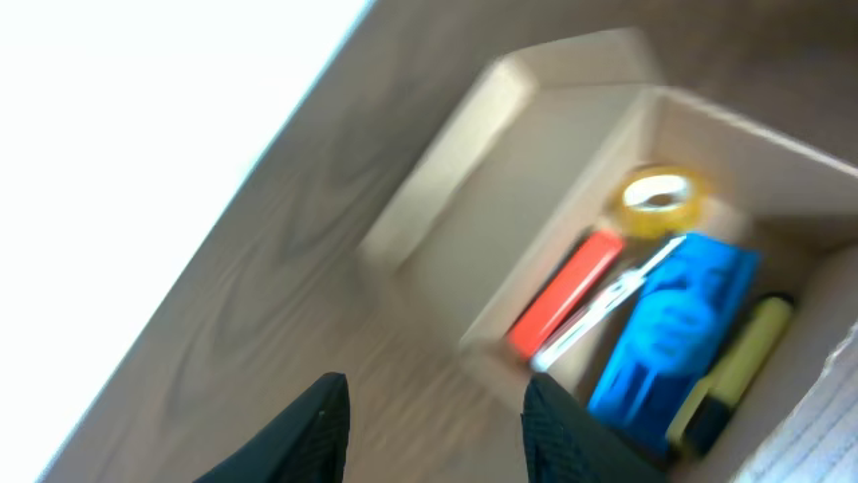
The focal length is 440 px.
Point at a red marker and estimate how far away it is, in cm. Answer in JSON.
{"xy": [594, 256], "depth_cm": 29.6}
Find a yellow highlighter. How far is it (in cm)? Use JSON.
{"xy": [701, 417], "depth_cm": 24.6}
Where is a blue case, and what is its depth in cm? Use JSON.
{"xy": [692, 294], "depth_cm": 28.8}
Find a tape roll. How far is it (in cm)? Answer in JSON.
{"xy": [662, 192], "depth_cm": 30.1}
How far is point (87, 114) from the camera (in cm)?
38.2
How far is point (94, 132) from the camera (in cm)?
39.1
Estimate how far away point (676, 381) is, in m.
0.275
